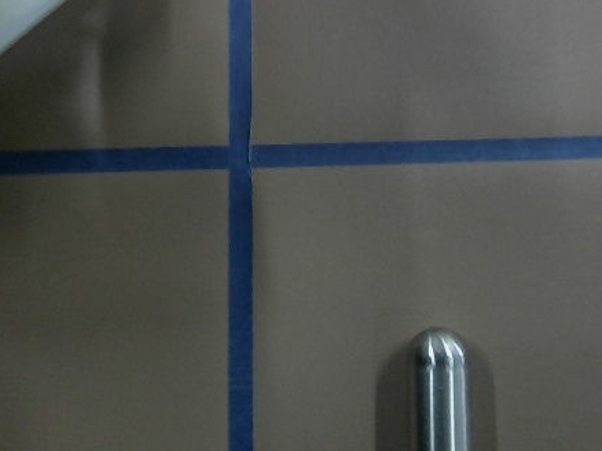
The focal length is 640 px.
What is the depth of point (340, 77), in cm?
27.3
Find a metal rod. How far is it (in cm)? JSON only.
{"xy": [439, 351], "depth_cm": 24.5}
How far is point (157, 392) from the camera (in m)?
0.253
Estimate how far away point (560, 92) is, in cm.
27.7
